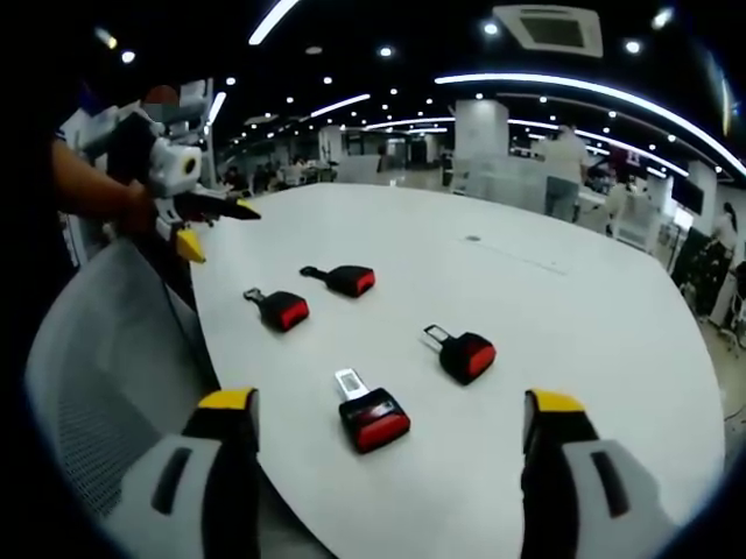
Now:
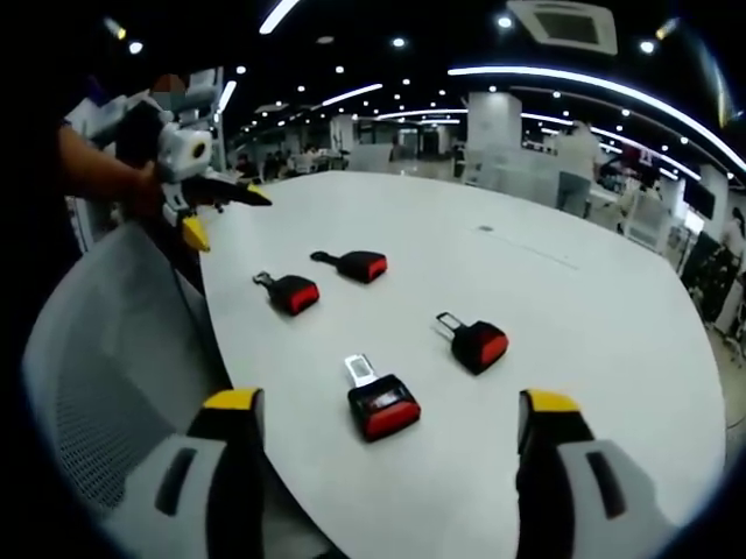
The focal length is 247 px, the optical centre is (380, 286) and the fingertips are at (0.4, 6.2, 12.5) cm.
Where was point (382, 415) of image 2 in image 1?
[373, 428]
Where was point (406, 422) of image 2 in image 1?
[396, 434]
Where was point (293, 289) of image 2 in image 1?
[283, 305]
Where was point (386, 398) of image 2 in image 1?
[376, 411]
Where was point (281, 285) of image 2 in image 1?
[271, 301]
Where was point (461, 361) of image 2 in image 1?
[449, 373]
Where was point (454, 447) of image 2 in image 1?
[444, 457]
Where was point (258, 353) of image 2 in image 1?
[250, 368]
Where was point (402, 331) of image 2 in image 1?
[391, 344]
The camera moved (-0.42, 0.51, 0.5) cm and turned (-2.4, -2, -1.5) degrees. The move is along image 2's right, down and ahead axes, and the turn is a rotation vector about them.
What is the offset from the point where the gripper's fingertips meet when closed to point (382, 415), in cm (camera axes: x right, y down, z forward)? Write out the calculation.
Same point in image 1: (373, 428)
Lens distortion: too large to triangulate
Depth by eye ≈ 16.5 cm
Right of the camera ≈ 0.1 cm
Down from the camera ≈ 9.6 cm
Offset = (right, down, depth) - fingertips = (0.1, 9.6, 16.5) - (0.4, 6.2, 12.5) = (-0.3, 3.4, 4.0) cm
If I closed now, would that point be between the fingertips? no
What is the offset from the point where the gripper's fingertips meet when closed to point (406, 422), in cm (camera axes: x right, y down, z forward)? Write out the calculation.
Same point in image 1: (396, 434)
Lens distortion: too large to triangulate
Depth by eye ≈ 17.1 cm
Right of the camera ≈ 2.0 cm
Down from the camera ≈ 10.6 cm
Offset = (right, down, depth) - fingertips = (2.0, 10.6, 17.1) - (0.4, 6.2, 12.5) = (1.6, 4.4, 4.6) cm
If I closed now, would that point be between the fingertips? no
